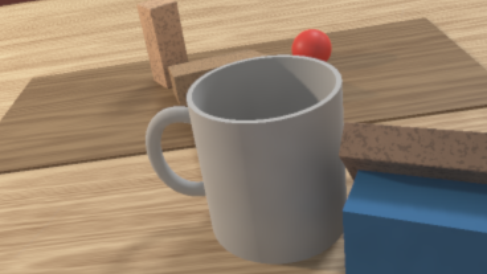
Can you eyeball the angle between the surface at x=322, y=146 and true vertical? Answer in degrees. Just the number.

0

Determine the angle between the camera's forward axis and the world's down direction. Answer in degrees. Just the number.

60

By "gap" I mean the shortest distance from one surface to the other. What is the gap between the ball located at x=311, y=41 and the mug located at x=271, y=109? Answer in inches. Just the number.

6.8

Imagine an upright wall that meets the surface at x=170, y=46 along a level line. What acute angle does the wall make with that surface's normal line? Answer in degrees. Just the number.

90

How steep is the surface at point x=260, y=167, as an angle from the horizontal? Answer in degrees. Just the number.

90

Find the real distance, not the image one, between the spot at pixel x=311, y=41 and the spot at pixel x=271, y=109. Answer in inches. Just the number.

7.2

